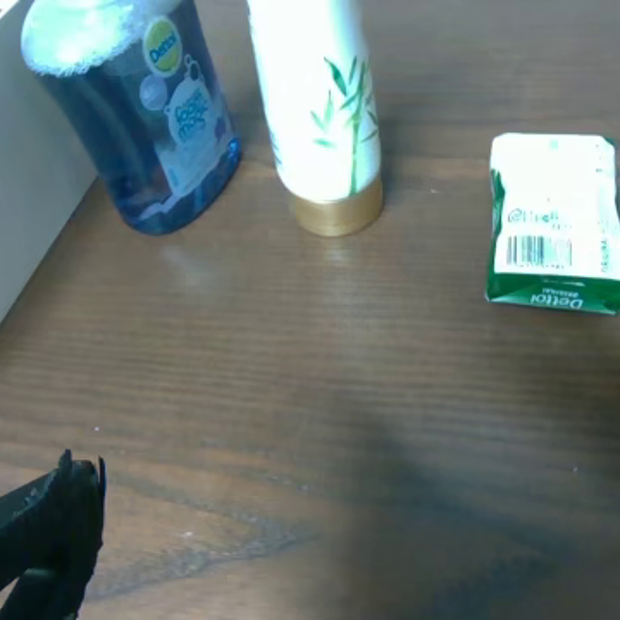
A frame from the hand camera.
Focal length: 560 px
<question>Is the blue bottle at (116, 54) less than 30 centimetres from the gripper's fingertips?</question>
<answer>Yes</answer>
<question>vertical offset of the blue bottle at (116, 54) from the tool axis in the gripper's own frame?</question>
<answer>7.1 centimetres up</answer>
